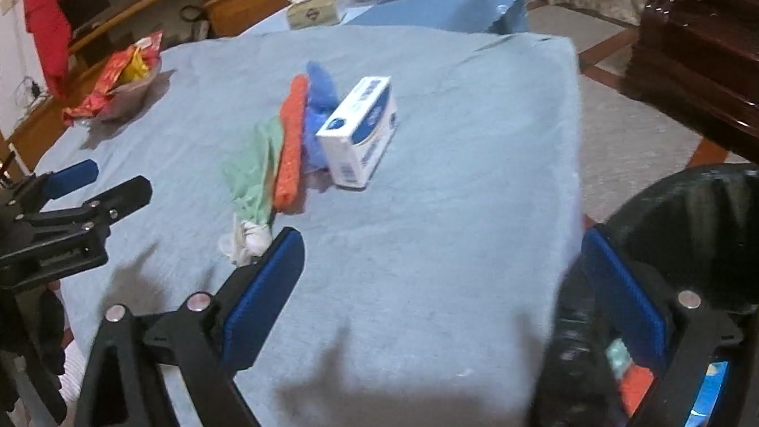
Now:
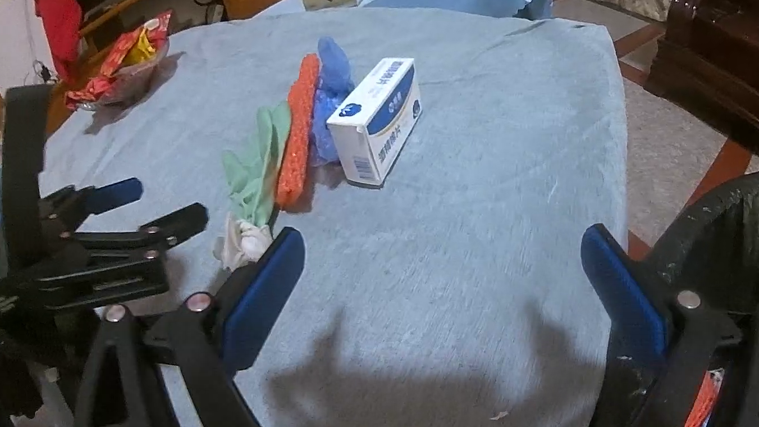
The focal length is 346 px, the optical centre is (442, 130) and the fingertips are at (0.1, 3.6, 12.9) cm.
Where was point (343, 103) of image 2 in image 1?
[329, 117]
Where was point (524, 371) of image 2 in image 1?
[500, 356]
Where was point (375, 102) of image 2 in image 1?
[357, 116]
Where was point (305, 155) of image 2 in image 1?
[298, 163]
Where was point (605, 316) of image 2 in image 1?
[551, 295]
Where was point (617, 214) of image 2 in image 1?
[563, 209]
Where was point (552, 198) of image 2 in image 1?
[511, 196]
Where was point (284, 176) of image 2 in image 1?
[280, 182]
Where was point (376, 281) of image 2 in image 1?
[361, 267]
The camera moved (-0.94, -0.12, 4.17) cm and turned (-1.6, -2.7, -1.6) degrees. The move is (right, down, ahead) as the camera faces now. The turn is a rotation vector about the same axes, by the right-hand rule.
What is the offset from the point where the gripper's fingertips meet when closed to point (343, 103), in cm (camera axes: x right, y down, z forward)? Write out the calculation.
Match in image 1: (329, 117)
Lens distortion: small
Corrected for the turn = (329, 117) rotated by (1.6, 2.7, 1.6) degrees = (347, 105)
Shift in x = 347 - 343 = 4 px, too small to triangulate
Depth ~ 24.9 cm
Right of the camera ~ -7.4 cm
Down from the camera ~ -2.0 cm
Offset = (right, down, depth) - fingertips = (-7.4, -2.0, 24.9) - (0.1, 3.6, 12.9) = (-7.5, -5.6, 12.0) cm
Between the fingers? no
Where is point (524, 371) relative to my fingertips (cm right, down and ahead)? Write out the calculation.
Match in image 1: (500, 356)
Lens distortion: too large to triangulate
Depth ~ 13.6 cm
Right of the camera ~ 4.0 cm
Down from the camera ~ 11.8 cm
Offset = (right, down, depth) - fingertips = (4.0, 11.8, 13.6) - (0.1, 3.6, 12.9) = (3.9, 8.2, 0.7) cm
Between the fingers? no
